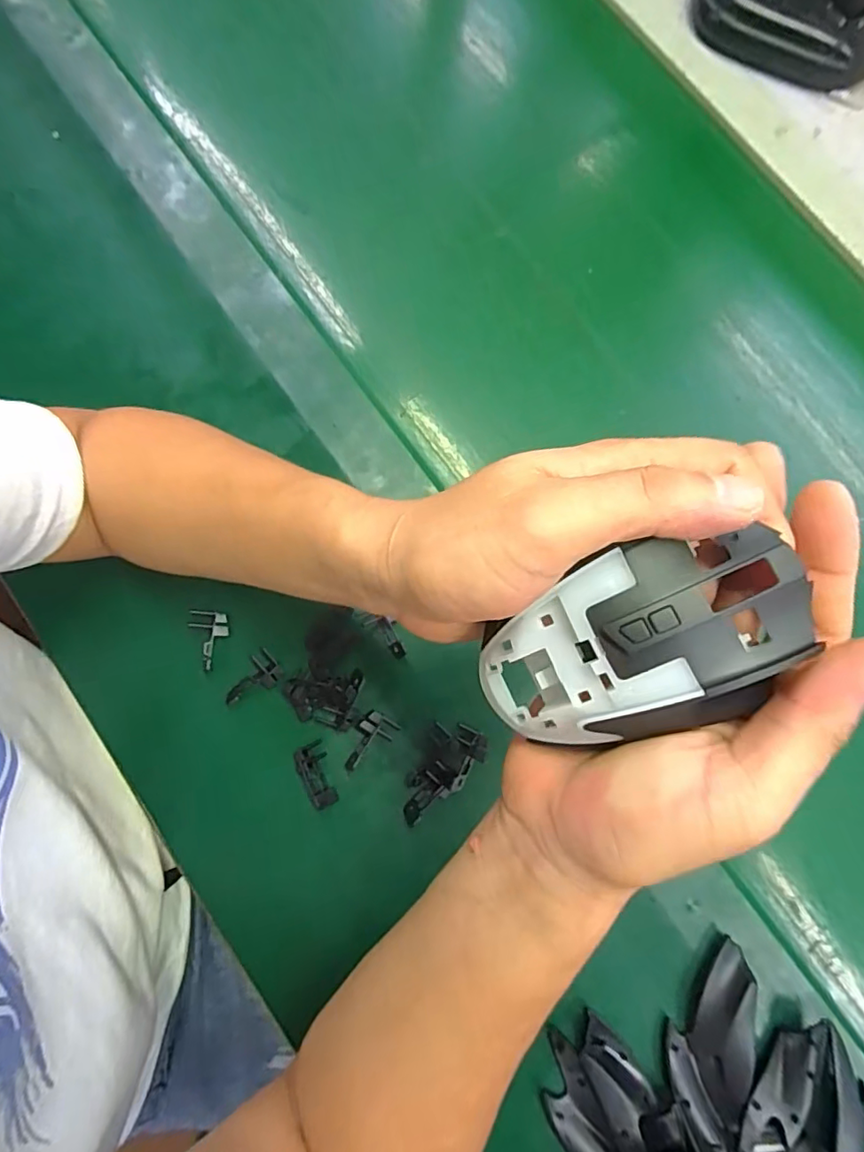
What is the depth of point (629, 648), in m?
0.176
